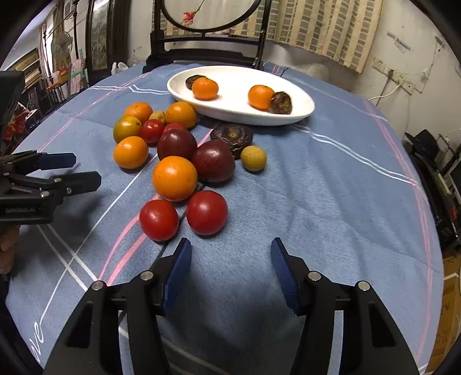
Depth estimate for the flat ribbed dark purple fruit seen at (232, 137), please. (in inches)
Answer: 7.1 in or so.
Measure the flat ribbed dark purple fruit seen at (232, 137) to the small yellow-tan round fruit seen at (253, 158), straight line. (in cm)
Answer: Just about 3.6 cm.
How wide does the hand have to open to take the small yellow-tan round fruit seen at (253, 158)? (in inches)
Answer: That'd be about 1.0 in.
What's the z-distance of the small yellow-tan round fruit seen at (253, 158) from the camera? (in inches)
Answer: Roughly 6.4 in.
